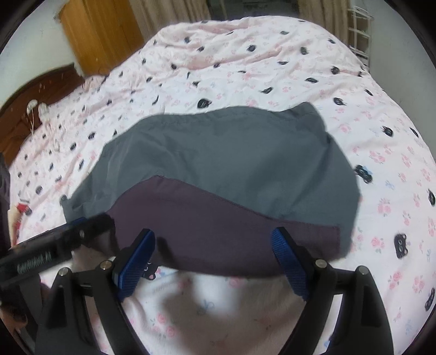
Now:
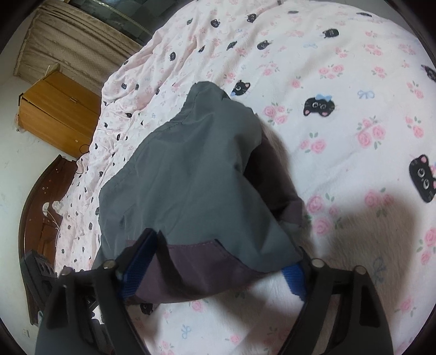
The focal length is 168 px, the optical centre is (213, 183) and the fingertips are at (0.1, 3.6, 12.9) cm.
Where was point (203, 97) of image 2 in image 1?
[311, 117]
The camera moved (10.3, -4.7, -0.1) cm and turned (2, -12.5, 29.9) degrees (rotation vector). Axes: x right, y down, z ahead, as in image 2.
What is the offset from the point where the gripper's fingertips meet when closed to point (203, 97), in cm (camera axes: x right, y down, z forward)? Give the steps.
In image 1: (311, 117)
Lens distortion: too large to triangulate
Estimated depth ≈ 14.0 cm
Right of the camera ≈ -0.9 cm
Down from the camera ≈ -8.0 cm
From the fingertips = (right, down, depth) − fingertips = (-0.9, -8.0, 14.0) − (0.1, 3.6, 12.9) = (-1.0, -11.6, 1.1) cm
Between the fingers? no
